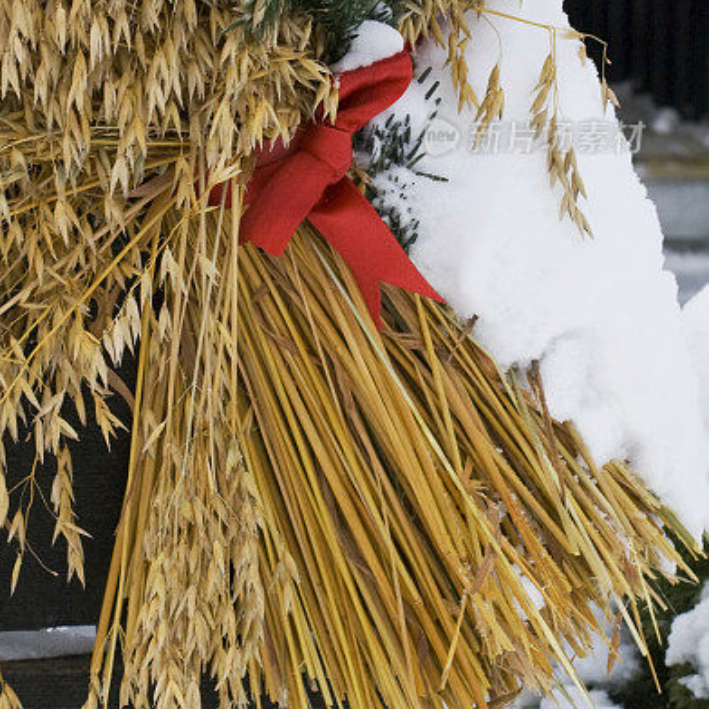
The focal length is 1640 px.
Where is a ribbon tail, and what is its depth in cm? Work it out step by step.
Location: (368, 246)
Endpoints: (328, 194), (433, 301)
Apparent size = √((433 − 328)² + (301 − 194)²) = 150 px
Actual size ≈ 9.1 cm
Distance = focal length × actual size ÷ apparent size = 1640 × 9.1 ÷ 150 = 99.5 cm
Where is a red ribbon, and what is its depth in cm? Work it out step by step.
Location: (331, 189)
Endpoints: (346, 73), (375, 319)
Apparent size = √((375 − 346)² + (319 − 73)²) = 248 px
Actual size ≈ 15.0 cm
Distance = focal length × actual size ÷ apparent size = 1640 × 15.0 ÷ 248 = 99.2 cm
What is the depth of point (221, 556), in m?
0.97
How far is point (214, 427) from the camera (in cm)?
97.4
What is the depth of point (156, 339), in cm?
99.7
